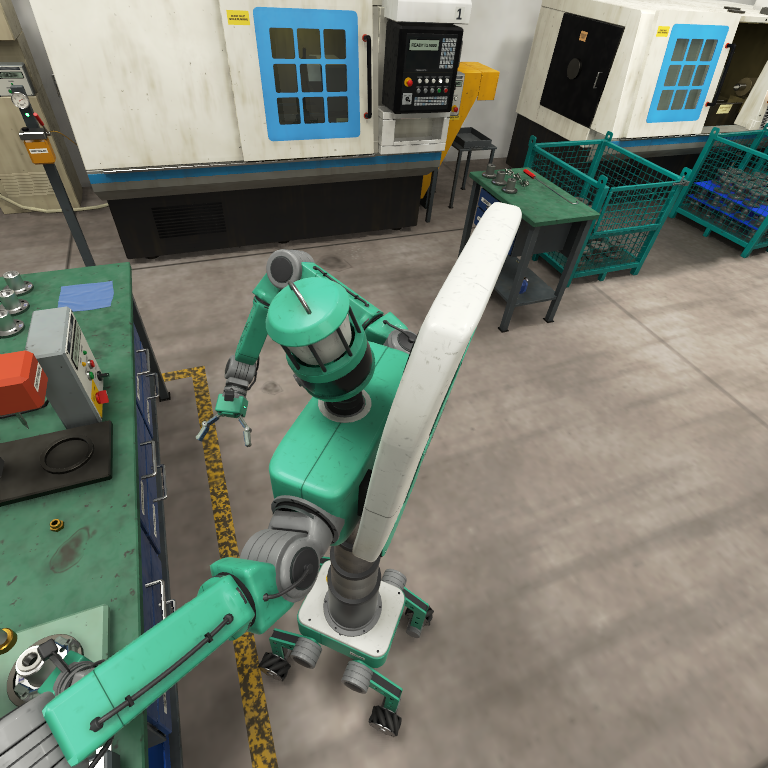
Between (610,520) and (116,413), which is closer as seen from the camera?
(116,413)

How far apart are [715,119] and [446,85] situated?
12.389ft

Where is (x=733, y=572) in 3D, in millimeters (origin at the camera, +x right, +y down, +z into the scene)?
(1637, 883, 2182)

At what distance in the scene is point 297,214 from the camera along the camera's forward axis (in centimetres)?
388.0

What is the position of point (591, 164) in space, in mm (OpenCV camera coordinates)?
(1905, -2016, 4278)

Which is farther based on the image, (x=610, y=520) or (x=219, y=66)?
(x=219, y=66)

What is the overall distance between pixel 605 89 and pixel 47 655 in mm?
5332

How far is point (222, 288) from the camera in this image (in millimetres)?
3527

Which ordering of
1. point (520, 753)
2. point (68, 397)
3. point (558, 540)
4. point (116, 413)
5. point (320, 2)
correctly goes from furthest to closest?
point (320, 2)
point (558, 540)
point (520, 753)
point (116, 413)
point (68, 397)

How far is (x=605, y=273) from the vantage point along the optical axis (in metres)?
3.954

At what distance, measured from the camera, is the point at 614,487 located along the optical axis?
247.9 centimetres

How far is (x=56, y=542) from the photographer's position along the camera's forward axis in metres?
1.196

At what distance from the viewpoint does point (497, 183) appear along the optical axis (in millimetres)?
3138

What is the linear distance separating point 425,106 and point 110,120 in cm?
206.4

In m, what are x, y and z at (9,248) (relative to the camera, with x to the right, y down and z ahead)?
(-2.982, -1.079, 3.710)

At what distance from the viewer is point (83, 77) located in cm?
272.6

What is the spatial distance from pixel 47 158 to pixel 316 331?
3.168m

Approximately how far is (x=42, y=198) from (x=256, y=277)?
7.234 ft

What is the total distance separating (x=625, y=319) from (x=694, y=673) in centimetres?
249.8

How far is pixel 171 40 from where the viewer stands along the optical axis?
2786mm

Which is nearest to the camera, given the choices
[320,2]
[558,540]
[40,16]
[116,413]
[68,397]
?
[68,397]

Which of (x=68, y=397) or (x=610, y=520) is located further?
(x=610, y=520)

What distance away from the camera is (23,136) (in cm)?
269.9
